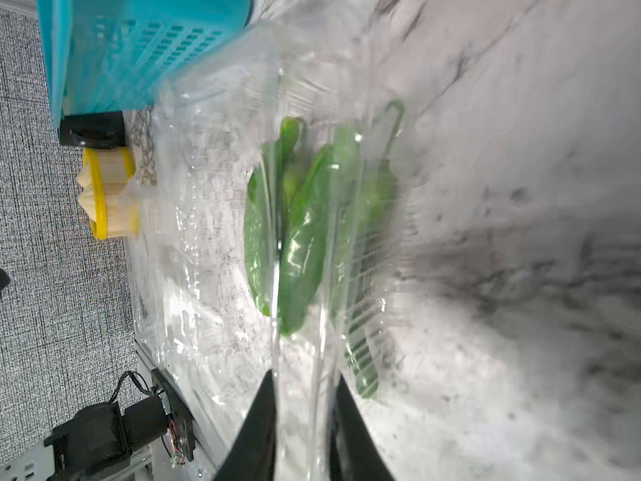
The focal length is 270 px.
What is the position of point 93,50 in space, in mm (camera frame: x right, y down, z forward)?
(-151, -117, 165)

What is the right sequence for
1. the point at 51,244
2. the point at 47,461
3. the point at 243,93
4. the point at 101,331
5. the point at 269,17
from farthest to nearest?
the point at 101,331 → the point at 51,244 → the point at 47,461 → the point at 243,93 → the point at 269,17

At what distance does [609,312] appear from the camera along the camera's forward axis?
8.5 centimetres

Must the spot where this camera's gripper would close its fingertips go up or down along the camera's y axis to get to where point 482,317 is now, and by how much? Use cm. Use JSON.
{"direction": "up", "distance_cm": 2.1}

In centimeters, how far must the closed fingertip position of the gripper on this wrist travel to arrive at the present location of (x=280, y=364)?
8.7

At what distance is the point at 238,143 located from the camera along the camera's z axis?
211mm

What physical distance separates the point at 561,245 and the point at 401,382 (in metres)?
0.09

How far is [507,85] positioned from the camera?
0.09 meters

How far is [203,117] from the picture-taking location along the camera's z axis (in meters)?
0.25

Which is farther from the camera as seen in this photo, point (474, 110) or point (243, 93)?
point (243, 93)

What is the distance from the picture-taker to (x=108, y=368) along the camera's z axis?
64.7 centimetres

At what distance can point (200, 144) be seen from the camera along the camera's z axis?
0.850 ft

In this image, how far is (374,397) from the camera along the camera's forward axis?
0.486 ft

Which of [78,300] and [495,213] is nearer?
[495,213]

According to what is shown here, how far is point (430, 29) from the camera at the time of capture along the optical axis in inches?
4.17

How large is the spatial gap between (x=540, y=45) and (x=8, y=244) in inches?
33.32

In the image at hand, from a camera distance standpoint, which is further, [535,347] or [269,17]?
[269,17]

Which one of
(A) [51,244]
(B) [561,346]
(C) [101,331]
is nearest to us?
(B) [561,346]

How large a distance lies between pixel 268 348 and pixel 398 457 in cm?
11.1

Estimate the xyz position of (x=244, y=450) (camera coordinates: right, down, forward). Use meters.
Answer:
(-0.018, 0.045, 0.062)

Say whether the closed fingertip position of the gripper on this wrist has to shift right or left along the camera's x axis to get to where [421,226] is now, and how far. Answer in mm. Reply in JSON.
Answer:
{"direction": "right", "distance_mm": 49}

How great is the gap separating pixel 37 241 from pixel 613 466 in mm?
855

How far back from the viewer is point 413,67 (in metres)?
0.11

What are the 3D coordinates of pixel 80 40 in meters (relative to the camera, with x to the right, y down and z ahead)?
(-0.144, -0.111, 0.148)

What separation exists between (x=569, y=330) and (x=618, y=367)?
0.041ft

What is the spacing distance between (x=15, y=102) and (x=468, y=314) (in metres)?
0.88

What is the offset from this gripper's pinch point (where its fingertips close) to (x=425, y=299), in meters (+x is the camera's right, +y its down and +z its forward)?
(0.051, -0.024, 0.026)
